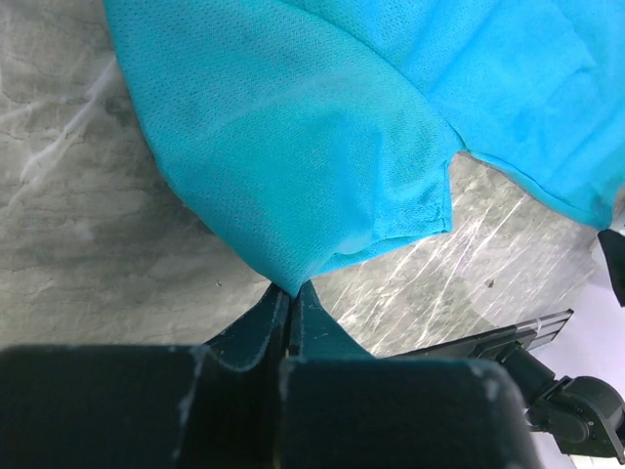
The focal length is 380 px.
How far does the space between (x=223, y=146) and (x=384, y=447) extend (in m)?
0.116

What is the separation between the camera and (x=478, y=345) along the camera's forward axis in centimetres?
44.9

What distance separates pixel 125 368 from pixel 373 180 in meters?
0.157

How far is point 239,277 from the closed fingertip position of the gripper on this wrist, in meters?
0.037

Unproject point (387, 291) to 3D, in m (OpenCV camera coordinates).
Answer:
(0.052, 0.037, 0.261)

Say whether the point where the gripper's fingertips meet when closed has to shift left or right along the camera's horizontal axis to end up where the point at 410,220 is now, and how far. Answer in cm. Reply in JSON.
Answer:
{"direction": "right", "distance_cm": 5.9}

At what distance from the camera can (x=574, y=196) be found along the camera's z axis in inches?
13.88

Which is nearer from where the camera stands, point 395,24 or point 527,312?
point 395,24

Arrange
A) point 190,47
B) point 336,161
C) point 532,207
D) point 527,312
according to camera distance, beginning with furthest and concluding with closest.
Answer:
point 527,312 → point 532,207 → point 336,161 → point 190,47

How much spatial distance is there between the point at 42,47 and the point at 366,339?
24.9 cm

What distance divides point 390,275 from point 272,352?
183 mm

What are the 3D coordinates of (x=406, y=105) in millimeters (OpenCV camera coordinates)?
(42, -58, 169)

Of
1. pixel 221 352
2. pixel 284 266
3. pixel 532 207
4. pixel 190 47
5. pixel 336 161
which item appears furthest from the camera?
pixel 532 207

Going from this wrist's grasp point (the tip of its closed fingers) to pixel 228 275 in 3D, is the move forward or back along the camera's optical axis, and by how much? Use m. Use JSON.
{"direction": "forward", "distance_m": 0.020}

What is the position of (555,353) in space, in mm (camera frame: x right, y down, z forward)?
(473, 225, 733)

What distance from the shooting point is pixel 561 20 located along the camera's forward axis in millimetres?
207

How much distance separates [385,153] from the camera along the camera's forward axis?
0.579 feet

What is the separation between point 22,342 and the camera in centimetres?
13.2

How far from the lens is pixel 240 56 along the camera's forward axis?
4.70 inches

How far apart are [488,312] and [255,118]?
1.224ft

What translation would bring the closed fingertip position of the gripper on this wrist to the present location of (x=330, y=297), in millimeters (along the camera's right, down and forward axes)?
(17, 18, 76)

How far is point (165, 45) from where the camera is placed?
106 millimetres

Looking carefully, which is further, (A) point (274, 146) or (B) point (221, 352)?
(A) point (274, 146)

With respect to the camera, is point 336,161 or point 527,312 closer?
point 336,161

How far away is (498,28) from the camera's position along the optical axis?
0.182 m

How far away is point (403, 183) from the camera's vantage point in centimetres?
19.0
